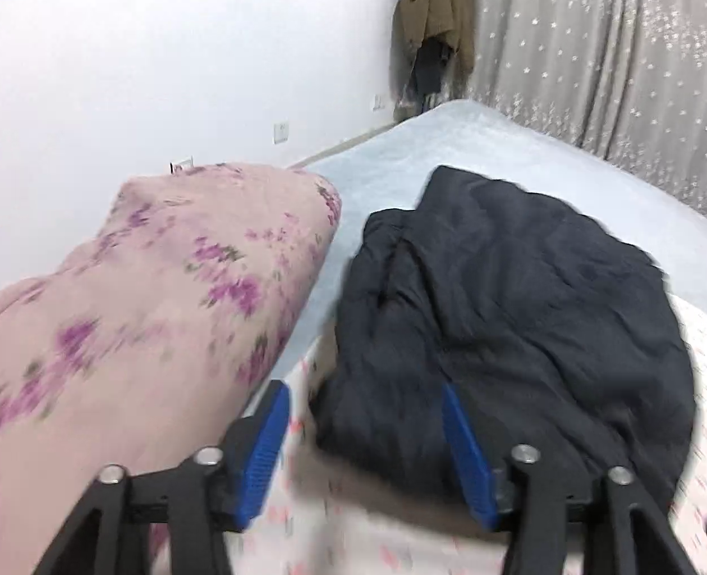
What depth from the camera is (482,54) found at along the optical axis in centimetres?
156.7

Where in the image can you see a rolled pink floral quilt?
(127, 342)

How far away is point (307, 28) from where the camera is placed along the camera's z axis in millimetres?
1118

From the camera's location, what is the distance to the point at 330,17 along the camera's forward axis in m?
1.167

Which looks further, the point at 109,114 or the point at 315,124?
the point at 315,124

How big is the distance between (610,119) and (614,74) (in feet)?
0.918

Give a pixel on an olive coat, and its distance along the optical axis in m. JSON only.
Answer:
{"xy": [438, 17], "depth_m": 1.319}

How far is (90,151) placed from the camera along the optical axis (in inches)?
26.69

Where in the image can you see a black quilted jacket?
(519, 331)

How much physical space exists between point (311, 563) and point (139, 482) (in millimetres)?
167

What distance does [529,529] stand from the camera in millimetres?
46

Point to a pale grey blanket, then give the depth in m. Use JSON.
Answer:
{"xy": [491, 140], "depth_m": 0.908}

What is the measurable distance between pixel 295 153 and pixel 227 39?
0.625 m

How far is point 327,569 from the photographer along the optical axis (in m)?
0.165

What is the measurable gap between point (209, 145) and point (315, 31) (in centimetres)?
68.2

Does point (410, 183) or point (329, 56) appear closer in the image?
point (410, 183)

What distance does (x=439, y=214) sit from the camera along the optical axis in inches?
10.58

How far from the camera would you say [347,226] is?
0.482 m

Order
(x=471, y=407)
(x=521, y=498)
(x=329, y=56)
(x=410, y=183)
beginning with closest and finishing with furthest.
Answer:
1. (x=521, y=498)
2. (x=471, y=407)
3. (x=410, y=183)
4. (x=329, y=56)

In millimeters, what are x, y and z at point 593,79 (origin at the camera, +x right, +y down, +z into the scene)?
(1302, -1179, 1287)

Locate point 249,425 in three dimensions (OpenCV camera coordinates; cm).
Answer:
(-3.0, 3.9, 8.8)
